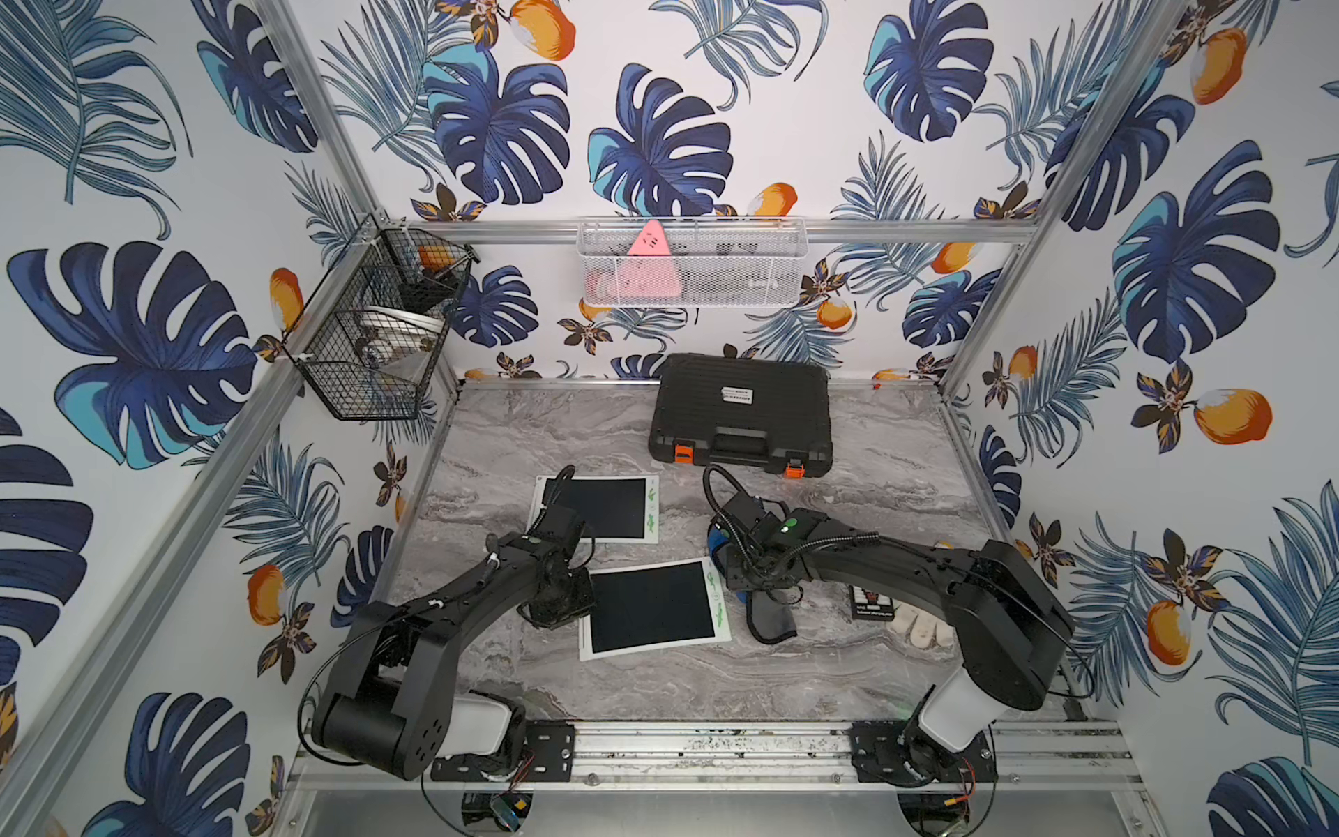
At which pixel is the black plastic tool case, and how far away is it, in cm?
(726, 410), 110.9 cm
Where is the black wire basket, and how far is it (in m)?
(372, 343), 0.849 m
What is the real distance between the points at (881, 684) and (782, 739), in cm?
18.4
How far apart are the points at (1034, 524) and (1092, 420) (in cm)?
23.8
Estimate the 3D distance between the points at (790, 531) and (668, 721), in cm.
38.2
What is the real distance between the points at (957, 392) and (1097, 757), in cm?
76.1
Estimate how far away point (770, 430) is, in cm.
106.3
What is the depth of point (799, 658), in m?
0.853
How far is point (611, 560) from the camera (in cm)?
96.2
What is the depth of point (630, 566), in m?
0.959
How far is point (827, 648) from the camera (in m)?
0.864
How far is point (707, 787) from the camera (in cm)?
74.3
